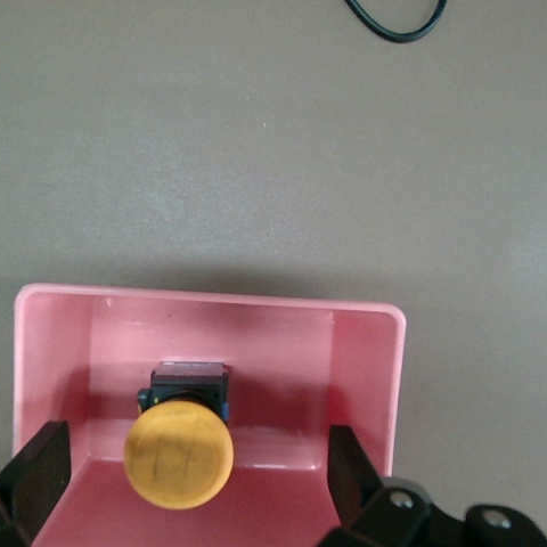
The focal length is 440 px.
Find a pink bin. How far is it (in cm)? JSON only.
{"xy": [313, 365], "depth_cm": 23.4}
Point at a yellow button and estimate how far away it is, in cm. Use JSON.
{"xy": [179, 450], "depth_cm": 15.3}
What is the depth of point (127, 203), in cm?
22.7
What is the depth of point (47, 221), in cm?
22.6
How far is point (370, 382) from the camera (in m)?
0.186
